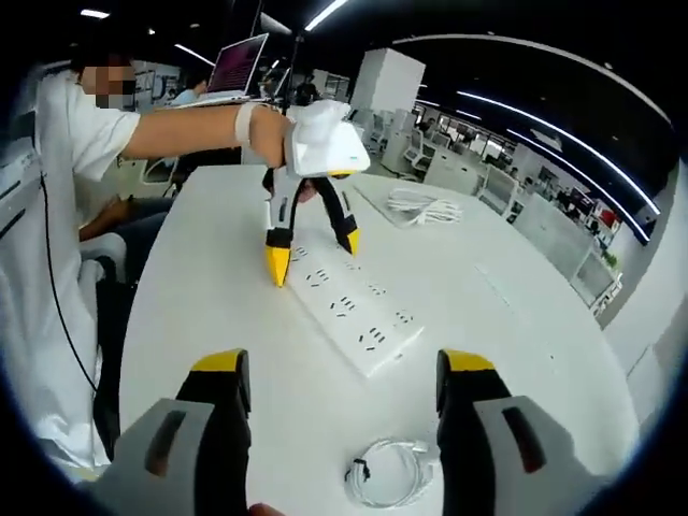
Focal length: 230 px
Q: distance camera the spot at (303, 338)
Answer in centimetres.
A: 21.6
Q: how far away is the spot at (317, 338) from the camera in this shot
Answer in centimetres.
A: 22.0
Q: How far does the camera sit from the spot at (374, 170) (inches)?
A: 138.6
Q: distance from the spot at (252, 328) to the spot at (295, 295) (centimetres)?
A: 6.7
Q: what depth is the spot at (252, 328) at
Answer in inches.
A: 8.2
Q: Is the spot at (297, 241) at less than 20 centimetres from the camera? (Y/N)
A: N
